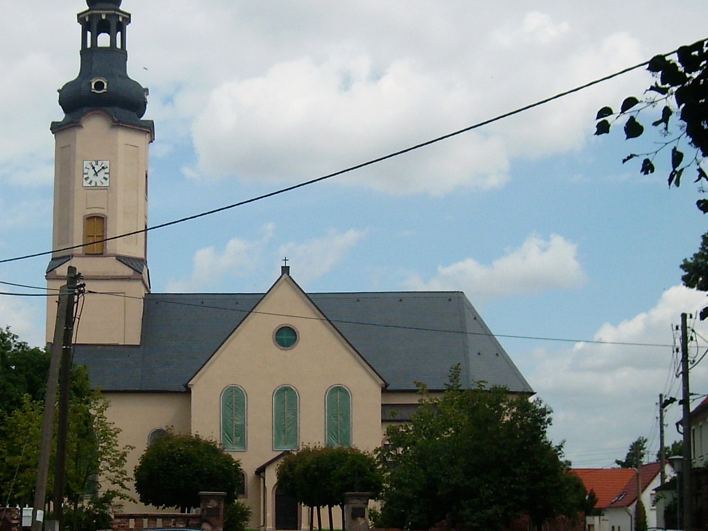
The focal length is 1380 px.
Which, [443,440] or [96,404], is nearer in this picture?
[443,440]

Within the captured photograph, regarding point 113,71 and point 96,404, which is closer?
point 96,404

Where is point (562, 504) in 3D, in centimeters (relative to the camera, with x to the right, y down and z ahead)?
(584, 672, 3945)

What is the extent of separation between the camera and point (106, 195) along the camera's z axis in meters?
65.6

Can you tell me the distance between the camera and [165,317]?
70.9m

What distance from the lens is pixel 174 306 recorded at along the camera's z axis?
234 feet

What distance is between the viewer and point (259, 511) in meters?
62.3

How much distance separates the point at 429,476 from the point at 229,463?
18374mm

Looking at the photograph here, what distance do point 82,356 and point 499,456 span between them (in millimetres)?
32901

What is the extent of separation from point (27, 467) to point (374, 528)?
10840 millimetres

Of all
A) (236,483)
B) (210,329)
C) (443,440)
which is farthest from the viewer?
(210,329)

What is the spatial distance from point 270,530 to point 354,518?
892 inches

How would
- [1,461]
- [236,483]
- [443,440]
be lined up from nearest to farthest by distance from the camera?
[443,440] → [1,461] → [236,483]

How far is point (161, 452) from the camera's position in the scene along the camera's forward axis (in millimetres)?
56417

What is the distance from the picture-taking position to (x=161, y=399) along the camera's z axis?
67022mm

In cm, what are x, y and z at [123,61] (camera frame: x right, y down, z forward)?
(-1122, -992, 6647)

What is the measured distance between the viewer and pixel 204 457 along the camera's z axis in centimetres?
5596

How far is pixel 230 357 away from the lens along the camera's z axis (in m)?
64.3

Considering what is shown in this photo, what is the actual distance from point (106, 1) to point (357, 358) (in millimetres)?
20782

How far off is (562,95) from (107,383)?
5320 cm

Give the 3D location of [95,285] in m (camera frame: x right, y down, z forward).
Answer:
(-13.21, 1.04, 69.67)

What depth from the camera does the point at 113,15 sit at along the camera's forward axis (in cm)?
6528
